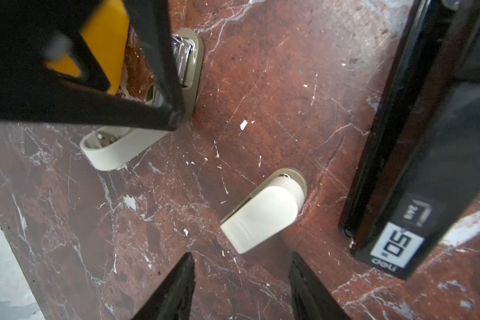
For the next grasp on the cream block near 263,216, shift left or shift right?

right

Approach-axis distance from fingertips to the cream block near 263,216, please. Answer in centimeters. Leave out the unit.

1.5

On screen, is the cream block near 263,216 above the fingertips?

yes

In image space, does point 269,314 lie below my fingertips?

yes

